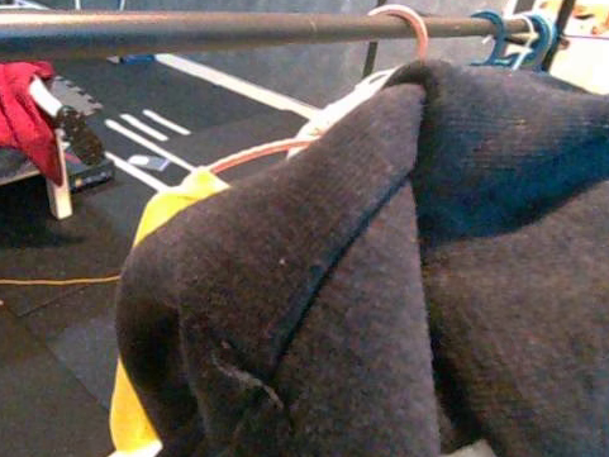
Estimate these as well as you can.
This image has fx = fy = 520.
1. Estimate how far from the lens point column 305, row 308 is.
~6.7 centimeters.
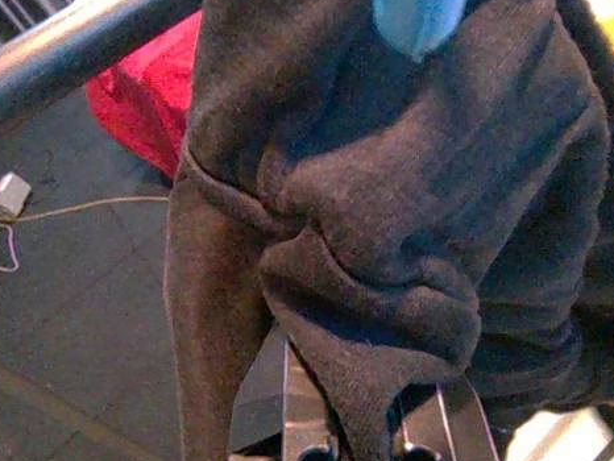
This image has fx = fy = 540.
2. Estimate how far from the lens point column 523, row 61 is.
~7.6 centimeters.
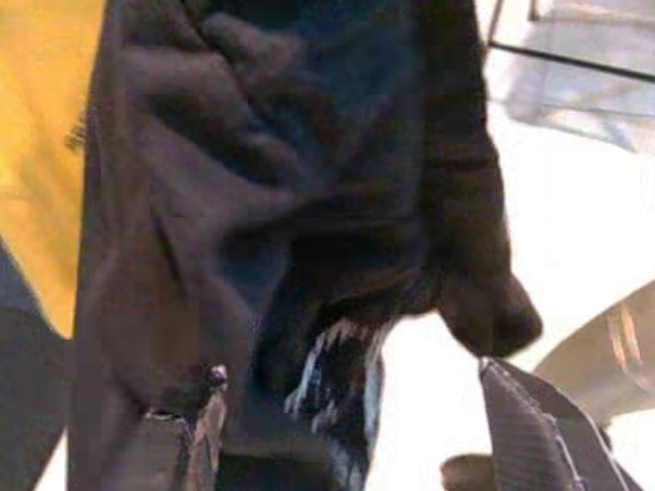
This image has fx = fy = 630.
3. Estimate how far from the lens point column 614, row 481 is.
~7.5 centimeters.
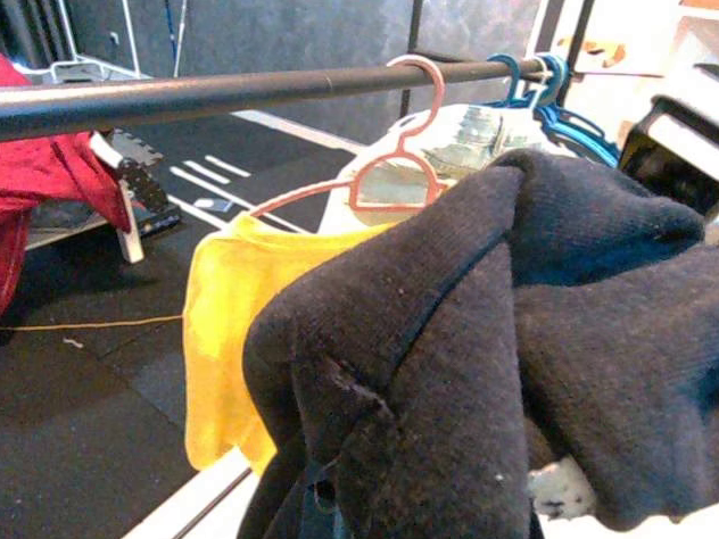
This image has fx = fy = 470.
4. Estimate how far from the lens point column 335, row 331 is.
~7.1 centimeters.
